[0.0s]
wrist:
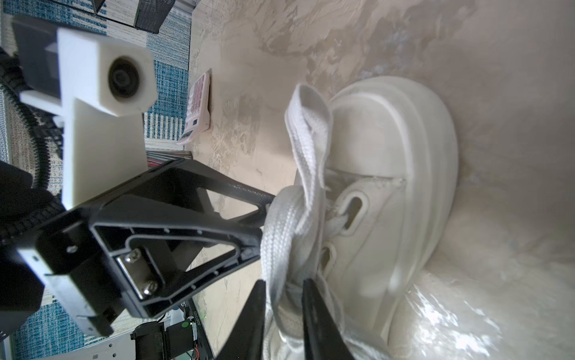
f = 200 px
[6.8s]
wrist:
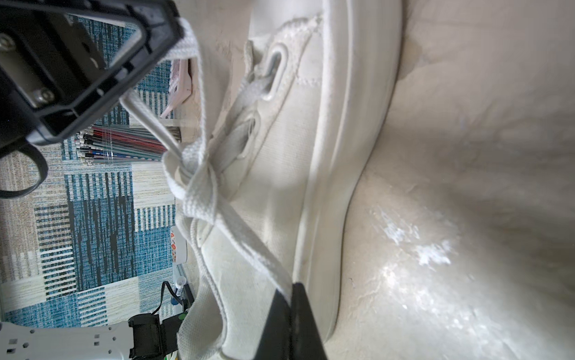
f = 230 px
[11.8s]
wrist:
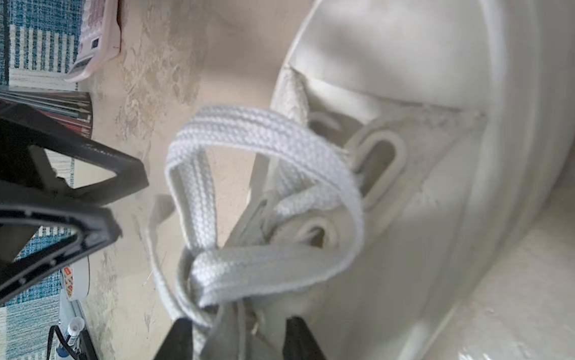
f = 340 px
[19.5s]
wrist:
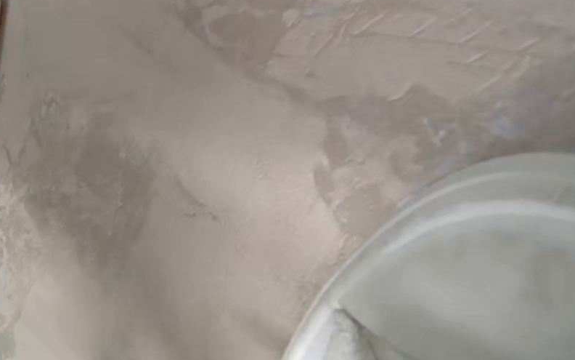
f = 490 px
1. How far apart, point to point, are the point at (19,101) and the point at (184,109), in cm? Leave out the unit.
16.5
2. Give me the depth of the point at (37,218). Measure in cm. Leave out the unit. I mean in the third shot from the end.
59.2
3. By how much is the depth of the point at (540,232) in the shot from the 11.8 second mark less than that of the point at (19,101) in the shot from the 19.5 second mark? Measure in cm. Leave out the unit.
20.2
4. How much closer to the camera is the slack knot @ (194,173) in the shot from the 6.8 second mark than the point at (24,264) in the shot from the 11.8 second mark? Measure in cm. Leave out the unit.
3.1
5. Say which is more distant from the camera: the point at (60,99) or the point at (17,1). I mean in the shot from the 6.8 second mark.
point at (60,99)
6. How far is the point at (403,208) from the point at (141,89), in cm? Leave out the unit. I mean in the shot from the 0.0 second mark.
15.3
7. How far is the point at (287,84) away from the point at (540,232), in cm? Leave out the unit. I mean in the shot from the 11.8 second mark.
9.3
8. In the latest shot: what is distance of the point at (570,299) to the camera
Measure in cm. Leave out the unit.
10.6
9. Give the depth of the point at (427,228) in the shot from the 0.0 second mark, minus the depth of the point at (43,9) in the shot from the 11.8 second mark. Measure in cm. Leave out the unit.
-43.0
